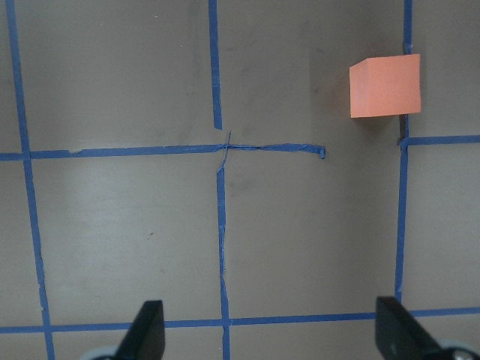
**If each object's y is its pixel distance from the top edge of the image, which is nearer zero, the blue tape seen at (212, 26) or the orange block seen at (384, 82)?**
the blue tape

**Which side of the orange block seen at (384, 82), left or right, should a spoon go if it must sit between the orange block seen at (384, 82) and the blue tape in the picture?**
left

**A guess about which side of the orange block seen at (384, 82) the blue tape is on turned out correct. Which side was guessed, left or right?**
left

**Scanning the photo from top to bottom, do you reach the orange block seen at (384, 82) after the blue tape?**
yes

